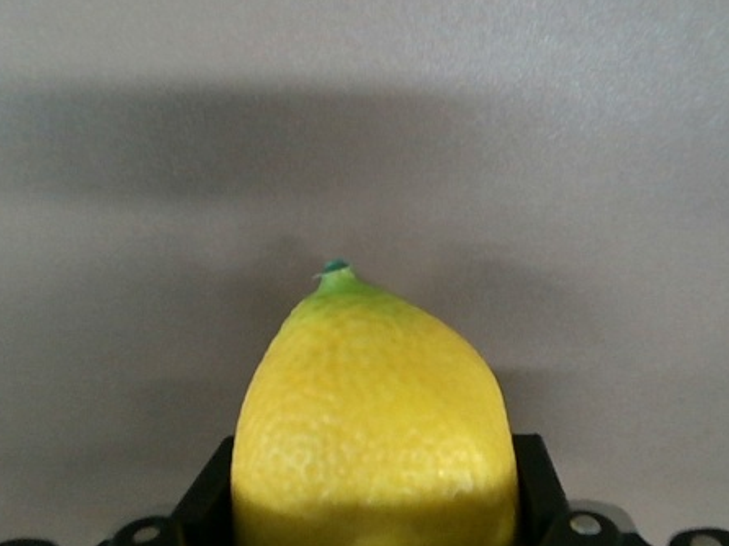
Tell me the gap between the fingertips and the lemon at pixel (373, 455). 2.0 in
